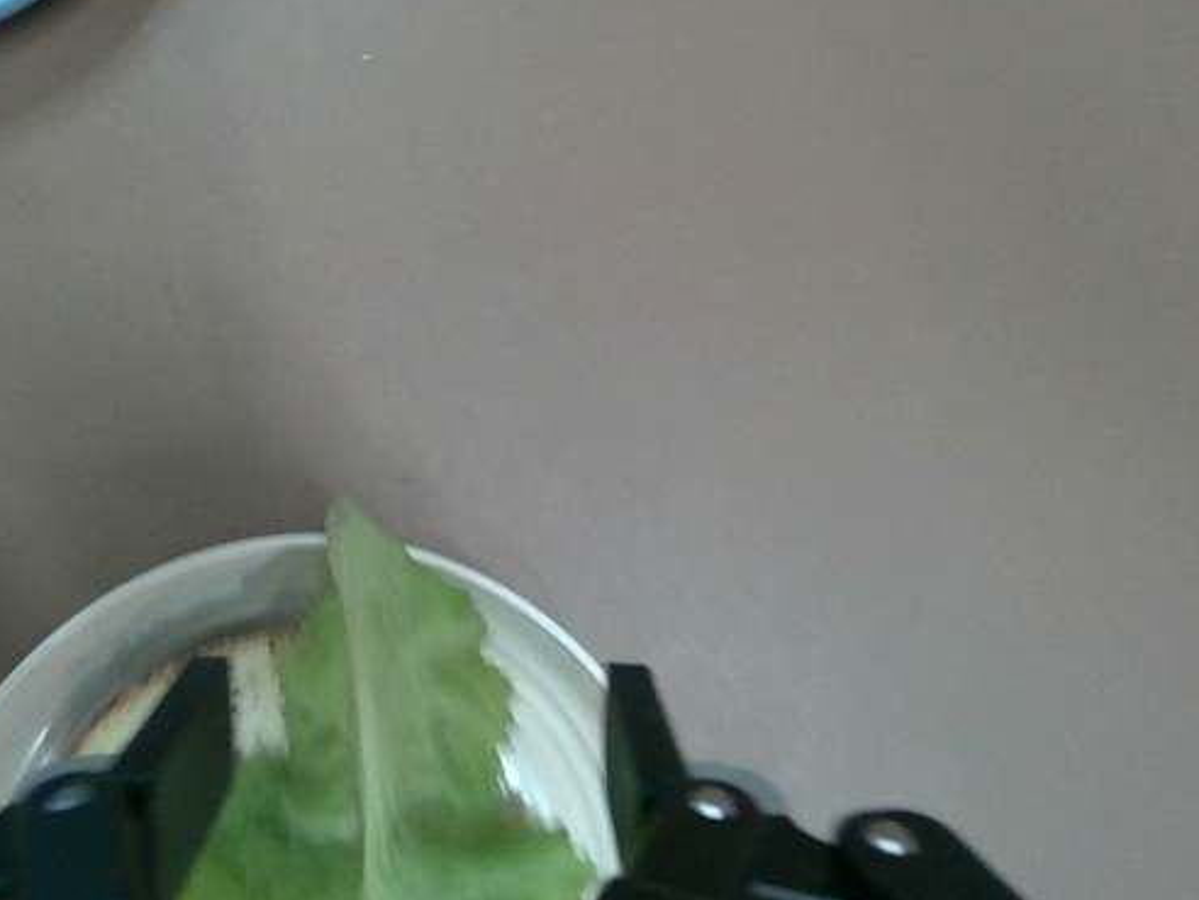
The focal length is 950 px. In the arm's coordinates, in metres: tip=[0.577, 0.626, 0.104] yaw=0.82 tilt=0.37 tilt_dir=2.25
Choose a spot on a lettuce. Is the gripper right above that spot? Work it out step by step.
Lettuce: pixel (396, 754)
Going straight down, the gripper lands at: (424, 685)
Gap right in the image ≈ -0.006 m
Gap up in the image ≈ -0.014 m
Image right, in the arm's axes = (cos(yaw), sin(yaw)) = (cos(0.82), sin(0.82)) = (0.682, 0.731)
Image up, in the arm's axes = (-sin(yaw), cos(yaw)) = (-0.731, 0.682)
Move = gap right * image right + gap up * image up = -0.006 * (0.682, 0.731) + (-0.014) * (-0.731, 0.682) = (0.006, -0.014) m
Goal = tip + move = (0.577, 0.626) + (0.006, -0.014) = (0.583, 0.612) m
Distance to move = sqrt(0.006^2 + (-0.014)^2) = 0.015 m
Lined up (within 0.02 m)? 0.015 < 0.02, so yes
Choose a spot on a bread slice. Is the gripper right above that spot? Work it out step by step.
Bread slice: pixel (257, 693)
Going straight down, the gripper lands at: (424, 685)
Gap right in the image ≈ -0.043 m
Gap up in the image ≈ -0.005 m
Image right, in the arm's axes = (cos(yaw), sin(yaw)) = (cos(0.82), sin(0.82)) = (0.682, 0.731)
Image up, in the arm's axes = (-sin(yaw), cos(yaw)) = (-0.731, 0.682)
Move = gap right * image right + gap up * image up = -0.043 * (0.682, 0.731) + (-0.005) * (-0.731, 0.682) = (-0.026, -0.035) m
Goal = tip + move = (0.577, 0.626) + (-0.026, -0.035) = (0.551, 0.591) m
Distance to move = sqrt((-0.026)^2 + (-0.035)^2) = 0.044 m
Lined up (within 0.02 m)? 0.044 >= 0.02, so no
